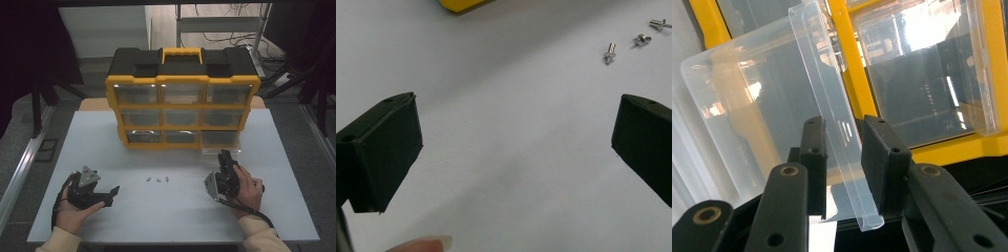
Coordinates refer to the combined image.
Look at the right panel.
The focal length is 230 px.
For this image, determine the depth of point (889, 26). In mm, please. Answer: 172 mm
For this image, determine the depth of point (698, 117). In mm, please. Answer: 156 mm
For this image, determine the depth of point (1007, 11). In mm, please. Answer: 167 mm
